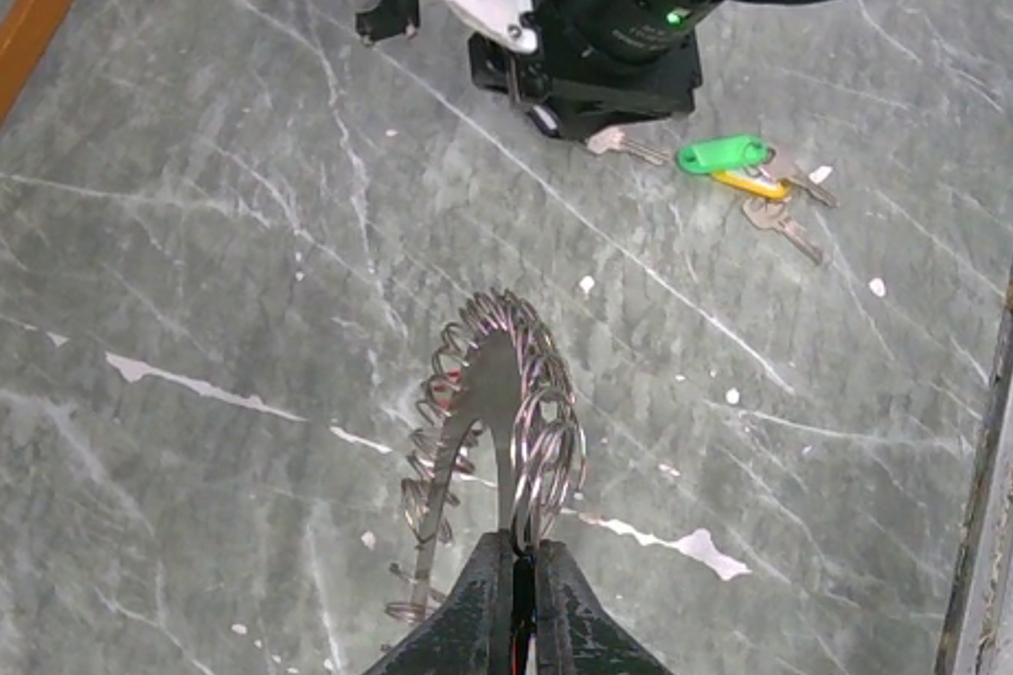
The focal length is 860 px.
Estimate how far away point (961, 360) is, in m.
0.46
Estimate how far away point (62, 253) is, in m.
0.42
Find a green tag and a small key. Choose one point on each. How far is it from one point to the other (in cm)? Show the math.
Green tag: pixel (726, 154), depth ≈ 46.4 cm
Small key: pixel (766, 213), depth ≈ 46.5 cm
Offset across the image ≈ 3.8 cm
Depth offset = 46.5 - 46.4 = 0.1 cm
Distance = √(offset across the image² + depth offset²) = √(3.8² + 0.1²) = 3.8 cm
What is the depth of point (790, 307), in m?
0.46
